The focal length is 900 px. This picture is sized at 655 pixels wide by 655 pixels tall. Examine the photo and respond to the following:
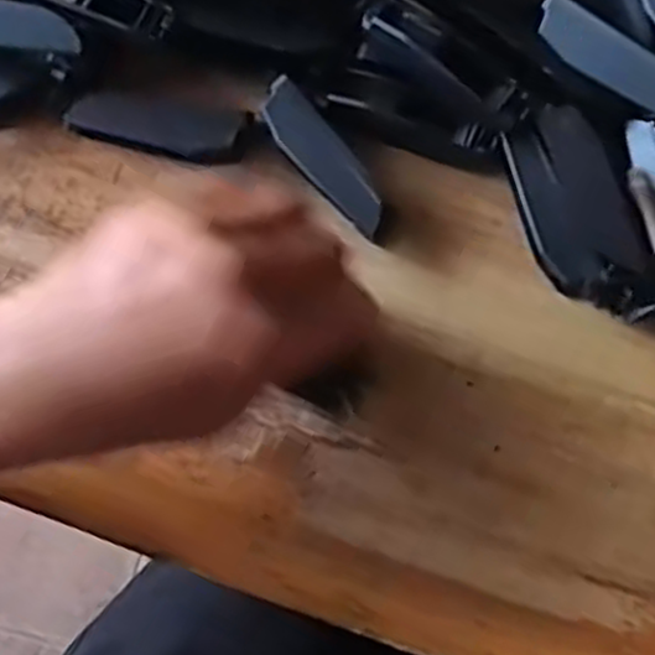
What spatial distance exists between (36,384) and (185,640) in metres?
0.235

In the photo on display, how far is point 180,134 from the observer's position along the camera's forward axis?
0.342 meters

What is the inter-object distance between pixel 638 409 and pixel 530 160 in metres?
0.099

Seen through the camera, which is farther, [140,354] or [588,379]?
[588,379]

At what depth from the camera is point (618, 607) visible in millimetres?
310

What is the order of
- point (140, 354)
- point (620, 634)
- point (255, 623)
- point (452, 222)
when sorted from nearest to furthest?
point (140, 354), point (620, 634), point (452, 222), point (255, 623)

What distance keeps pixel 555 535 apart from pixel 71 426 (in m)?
0.170

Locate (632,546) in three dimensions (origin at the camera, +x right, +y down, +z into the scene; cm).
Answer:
(10.7, 7.7, 31.4)

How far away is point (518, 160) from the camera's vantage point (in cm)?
33.1

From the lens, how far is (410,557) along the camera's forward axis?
12.50 inches

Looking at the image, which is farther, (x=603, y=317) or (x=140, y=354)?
(x=603, y=317)

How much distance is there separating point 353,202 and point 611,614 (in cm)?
17.2

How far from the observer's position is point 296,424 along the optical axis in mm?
325

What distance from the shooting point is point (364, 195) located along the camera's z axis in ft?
1.082

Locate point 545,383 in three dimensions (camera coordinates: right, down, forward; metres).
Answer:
(0.081, 0.021, 0.331)

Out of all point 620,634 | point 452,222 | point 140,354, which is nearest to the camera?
point 140,354

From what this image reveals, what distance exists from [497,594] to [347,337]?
10.8cm

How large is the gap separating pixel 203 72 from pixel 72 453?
0.512 feet

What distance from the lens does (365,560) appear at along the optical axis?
318mm

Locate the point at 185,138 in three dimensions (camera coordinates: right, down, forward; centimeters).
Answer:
(-5.4, -7.2, 34.1)

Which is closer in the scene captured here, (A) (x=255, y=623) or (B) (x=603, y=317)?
(B) (x=603, y=317)

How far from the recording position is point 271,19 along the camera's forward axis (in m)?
0.338

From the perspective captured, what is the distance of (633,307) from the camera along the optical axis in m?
0.322
